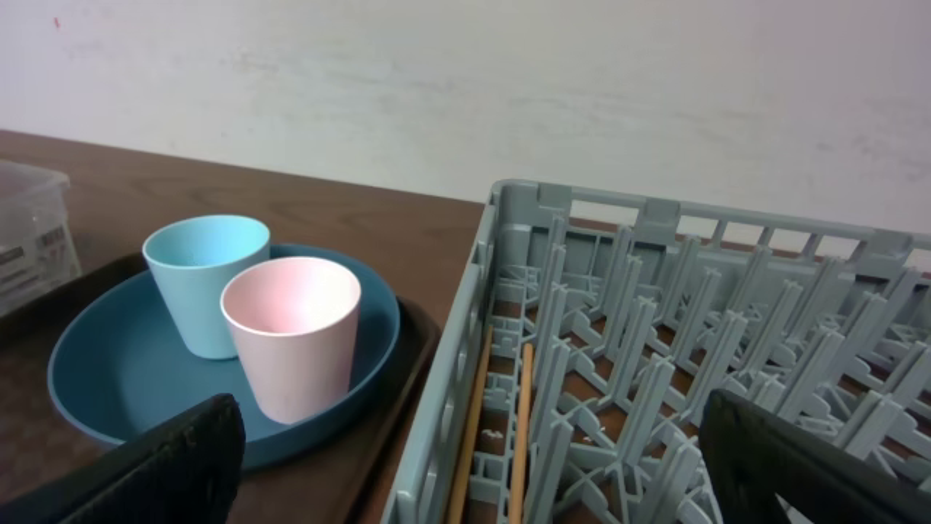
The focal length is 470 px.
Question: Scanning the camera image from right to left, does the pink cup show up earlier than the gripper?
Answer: No

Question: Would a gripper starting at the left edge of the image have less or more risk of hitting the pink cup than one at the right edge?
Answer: More

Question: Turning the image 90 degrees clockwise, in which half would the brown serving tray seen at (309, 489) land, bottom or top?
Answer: Top

